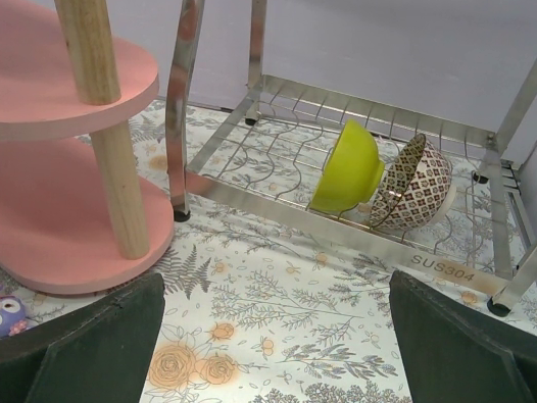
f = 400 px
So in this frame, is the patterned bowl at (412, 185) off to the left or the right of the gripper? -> Right.
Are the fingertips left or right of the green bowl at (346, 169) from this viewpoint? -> Left.
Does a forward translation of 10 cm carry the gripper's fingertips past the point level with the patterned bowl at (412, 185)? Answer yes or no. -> No.
